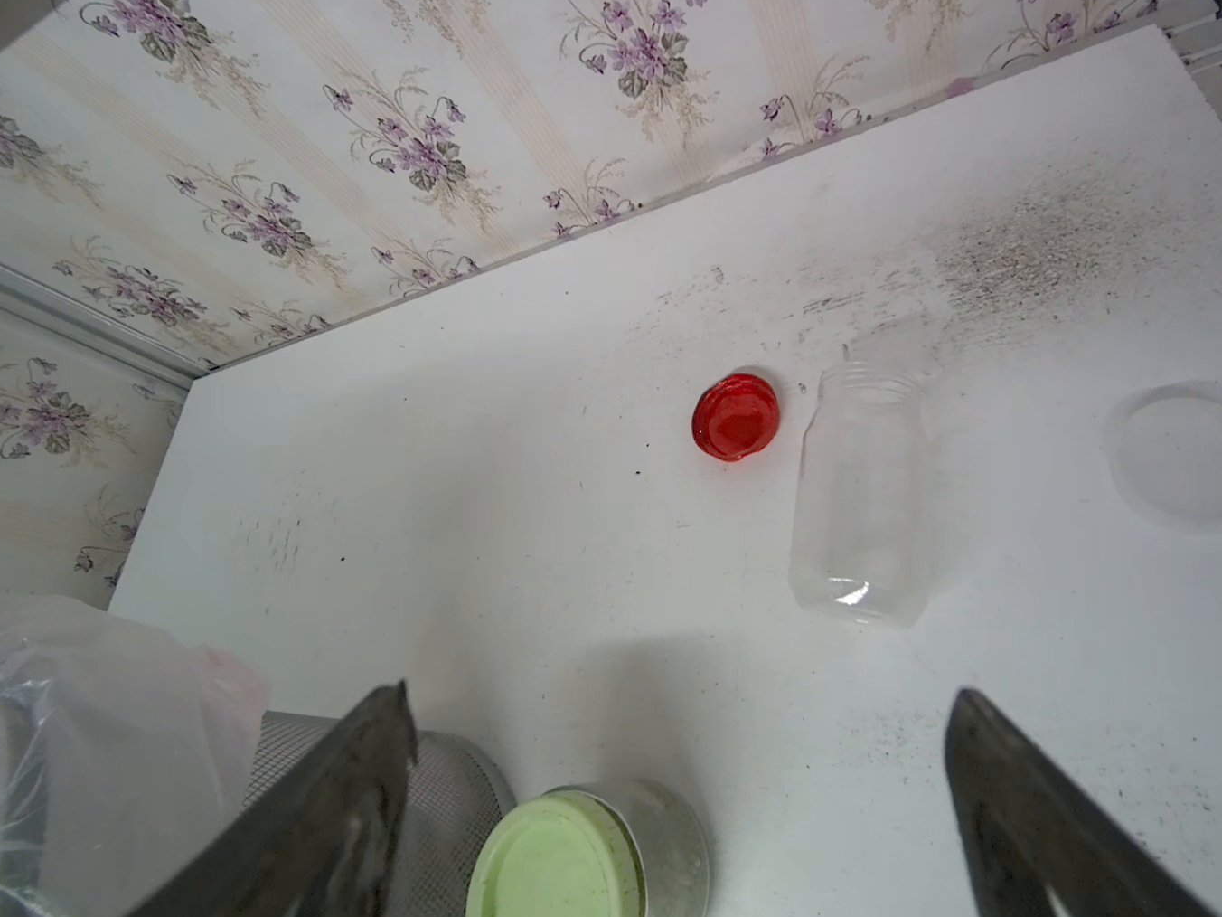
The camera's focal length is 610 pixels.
If the robot picked up the jar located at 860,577, it would carry it to the pale green lid located at 553,871 by moving it to the left in the frame.
Camera depth of the red lid located at 734,422 relative to the pale green lid located at 553,871: farther.
the location of the red lid located at 734,422 relative to the jar located at 860,577, in camera left/right, up/down, forward/back: 68 mm left, 81 mm up and 79 mm forward
Considering only the image's vertical axis, the way the red lid located at 734,422 lies from the pale green lid located at 553,871 is up.
